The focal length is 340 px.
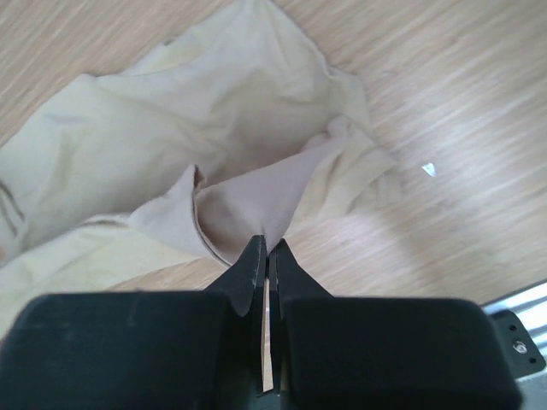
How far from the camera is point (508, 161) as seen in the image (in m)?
0.315

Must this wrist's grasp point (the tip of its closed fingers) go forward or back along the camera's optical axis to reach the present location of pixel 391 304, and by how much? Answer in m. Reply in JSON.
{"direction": "back", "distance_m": 0.115}

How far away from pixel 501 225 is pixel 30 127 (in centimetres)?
58.1

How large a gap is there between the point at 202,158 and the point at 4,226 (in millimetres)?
345

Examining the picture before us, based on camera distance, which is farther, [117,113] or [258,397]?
[117,113]

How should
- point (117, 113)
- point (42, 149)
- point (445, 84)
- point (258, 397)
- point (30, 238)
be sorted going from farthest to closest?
point (30, 238), point (42, 149), point (117, 113), point (445, 84), point (258, 397)

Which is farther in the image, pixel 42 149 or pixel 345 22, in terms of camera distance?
pixel 42 149

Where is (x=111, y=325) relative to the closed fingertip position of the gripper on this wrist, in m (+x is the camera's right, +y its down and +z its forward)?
(-0.013, -0.006, -0.117)

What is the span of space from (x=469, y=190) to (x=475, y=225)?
37 mm

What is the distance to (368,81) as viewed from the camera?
332mm

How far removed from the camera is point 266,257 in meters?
0.117

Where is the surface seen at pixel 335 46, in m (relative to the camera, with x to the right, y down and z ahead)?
(0.061, -0.158, 0.333)

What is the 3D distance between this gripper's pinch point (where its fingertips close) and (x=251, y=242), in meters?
0.014

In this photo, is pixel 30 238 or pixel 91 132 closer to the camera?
pixel 91 132

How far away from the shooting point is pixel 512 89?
11.92 inches

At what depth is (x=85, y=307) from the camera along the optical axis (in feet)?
0.111

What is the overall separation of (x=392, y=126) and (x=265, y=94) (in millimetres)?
137

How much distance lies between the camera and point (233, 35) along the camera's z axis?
35.5 cm

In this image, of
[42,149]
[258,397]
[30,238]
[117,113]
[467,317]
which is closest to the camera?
[467,317]

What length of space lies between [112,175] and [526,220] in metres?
0.468

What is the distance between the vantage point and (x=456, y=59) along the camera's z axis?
30.9 cm

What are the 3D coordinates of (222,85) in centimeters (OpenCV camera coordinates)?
(-5.8, -13.1, 36.9)

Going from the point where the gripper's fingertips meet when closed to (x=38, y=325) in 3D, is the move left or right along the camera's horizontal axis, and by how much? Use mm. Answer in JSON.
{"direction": "left", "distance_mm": 21}

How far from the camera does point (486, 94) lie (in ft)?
1.012

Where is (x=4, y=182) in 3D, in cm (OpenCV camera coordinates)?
(-39.0, -3.2, 47.8)

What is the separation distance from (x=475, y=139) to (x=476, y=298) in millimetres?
164

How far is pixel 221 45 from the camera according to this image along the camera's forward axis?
360 mm
